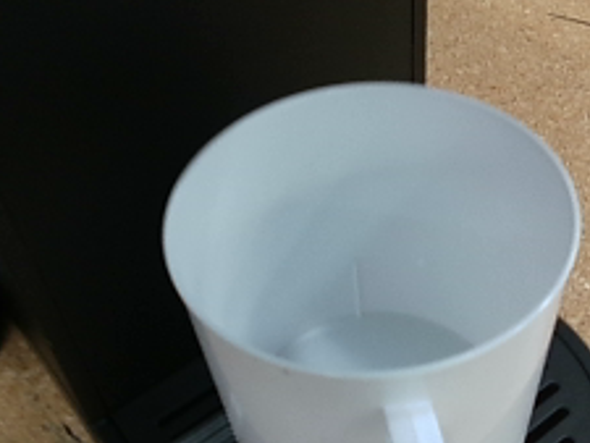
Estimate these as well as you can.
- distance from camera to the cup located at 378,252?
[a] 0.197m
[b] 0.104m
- a
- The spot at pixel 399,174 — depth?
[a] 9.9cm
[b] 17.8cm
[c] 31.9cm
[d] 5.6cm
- b
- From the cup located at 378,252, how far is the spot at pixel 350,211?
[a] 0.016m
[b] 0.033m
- a
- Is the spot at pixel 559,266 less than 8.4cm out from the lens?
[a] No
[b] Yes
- a
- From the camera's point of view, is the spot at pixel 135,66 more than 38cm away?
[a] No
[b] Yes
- a
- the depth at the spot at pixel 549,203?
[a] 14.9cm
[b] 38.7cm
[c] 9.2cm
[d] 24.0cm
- a
